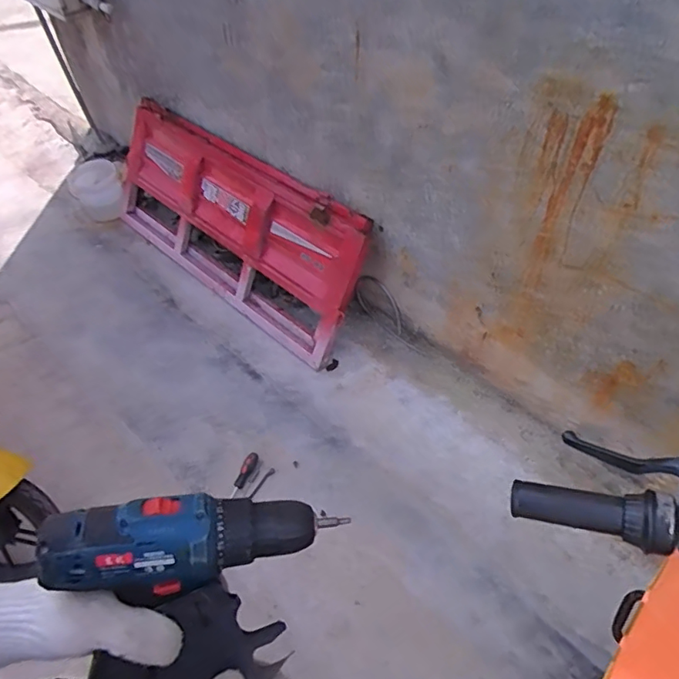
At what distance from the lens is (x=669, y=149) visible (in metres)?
0.90

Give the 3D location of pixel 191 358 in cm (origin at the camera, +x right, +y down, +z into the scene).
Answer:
(-46.8, 6.1, 168.0)

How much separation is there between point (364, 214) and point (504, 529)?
93.8cm

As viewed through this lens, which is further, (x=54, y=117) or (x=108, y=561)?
(x=54, y=117)

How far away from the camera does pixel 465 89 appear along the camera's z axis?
1110mm

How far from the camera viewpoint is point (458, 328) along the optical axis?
60.92 inches

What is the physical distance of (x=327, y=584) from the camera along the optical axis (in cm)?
129.9

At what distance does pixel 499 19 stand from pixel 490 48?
53mm

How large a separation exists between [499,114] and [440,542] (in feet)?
3.33

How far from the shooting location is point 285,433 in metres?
1.53

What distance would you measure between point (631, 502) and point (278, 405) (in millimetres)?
1221

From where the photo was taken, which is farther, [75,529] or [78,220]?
[78,220]

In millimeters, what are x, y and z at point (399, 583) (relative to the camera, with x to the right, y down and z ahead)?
(147, 597, 1295)

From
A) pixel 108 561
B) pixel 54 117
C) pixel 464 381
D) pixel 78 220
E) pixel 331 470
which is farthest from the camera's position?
pixel 54 117

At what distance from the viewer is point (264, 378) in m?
1.65

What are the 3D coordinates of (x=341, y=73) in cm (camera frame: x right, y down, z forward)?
(0.4, -66.8, 131.8)

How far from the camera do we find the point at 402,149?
1.32 m

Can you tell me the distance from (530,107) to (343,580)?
1.15m

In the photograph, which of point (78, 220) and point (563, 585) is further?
point (78, 220)

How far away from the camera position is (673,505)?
1.459ft

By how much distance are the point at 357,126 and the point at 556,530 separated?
1181mm

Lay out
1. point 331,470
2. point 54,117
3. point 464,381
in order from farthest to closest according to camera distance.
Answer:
point 54,117, point 464,381, point 331,470

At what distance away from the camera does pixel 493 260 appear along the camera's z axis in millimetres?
1317
